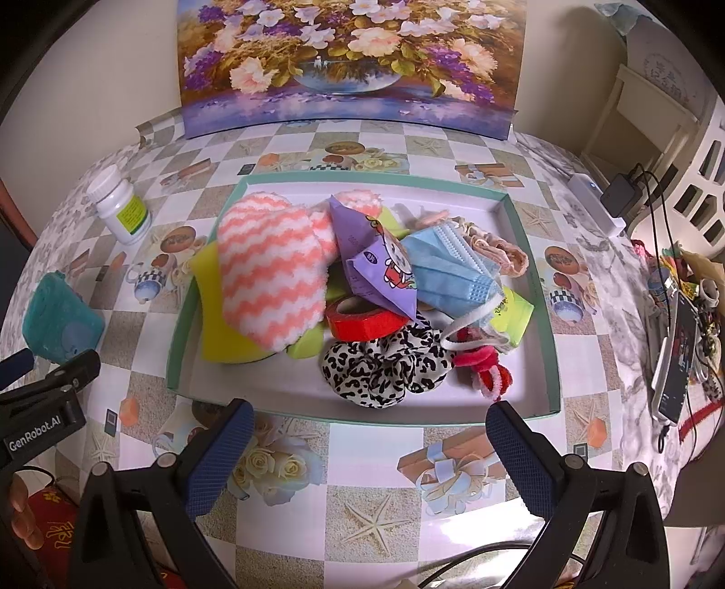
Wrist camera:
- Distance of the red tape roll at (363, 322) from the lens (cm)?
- 16.8 centimetres
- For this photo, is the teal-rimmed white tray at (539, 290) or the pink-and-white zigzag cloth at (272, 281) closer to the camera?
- the pink-and-white zigzag cloth
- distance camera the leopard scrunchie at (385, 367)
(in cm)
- 17.8 centimetres
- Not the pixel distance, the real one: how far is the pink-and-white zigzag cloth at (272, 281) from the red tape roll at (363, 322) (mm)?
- 60 millimetres
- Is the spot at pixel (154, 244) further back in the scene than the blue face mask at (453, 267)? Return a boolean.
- true
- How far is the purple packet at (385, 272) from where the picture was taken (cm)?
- 14.7 centimetres
